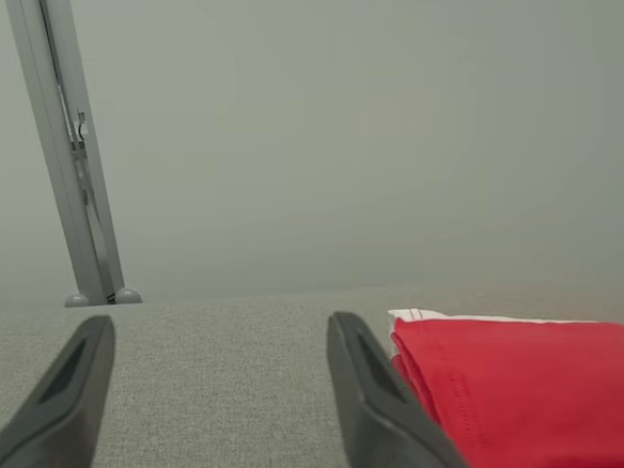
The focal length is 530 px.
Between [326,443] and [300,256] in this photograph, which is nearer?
[326,443]

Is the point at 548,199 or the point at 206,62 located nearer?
the point at 206,62

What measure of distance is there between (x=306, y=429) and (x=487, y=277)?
55.4cm

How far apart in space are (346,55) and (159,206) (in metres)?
0.312

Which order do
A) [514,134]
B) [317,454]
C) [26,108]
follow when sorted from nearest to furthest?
1. [317,454]
2. [26,108]
3. [514,134]

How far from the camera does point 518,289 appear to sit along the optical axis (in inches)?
20.34

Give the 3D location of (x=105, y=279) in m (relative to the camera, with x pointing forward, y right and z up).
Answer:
(0.762, -0.316, -0.067)

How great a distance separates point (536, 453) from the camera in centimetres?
20.4

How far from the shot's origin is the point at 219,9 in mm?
644

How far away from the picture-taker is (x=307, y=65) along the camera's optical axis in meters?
0.678

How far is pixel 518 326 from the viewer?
29.1 centimetres

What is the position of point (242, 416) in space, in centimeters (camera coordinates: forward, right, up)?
(31.3, -4.3, -11.2)

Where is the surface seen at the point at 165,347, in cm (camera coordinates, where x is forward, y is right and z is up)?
(38.7, -11.3, -8.7)

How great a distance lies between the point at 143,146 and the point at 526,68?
1.591ft

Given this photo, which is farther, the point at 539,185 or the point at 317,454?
the point at 539,185

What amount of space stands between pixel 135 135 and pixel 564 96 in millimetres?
542

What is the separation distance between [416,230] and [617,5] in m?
0.338

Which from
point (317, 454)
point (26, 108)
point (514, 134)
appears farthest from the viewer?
point (514, 134)

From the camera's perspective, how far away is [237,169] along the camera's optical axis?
0.716 meters

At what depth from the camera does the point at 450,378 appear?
0.750 feet

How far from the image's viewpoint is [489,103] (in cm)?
71.8

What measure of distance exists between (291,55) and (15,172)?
0.398 m

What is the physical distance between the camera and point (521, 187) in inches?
29.99
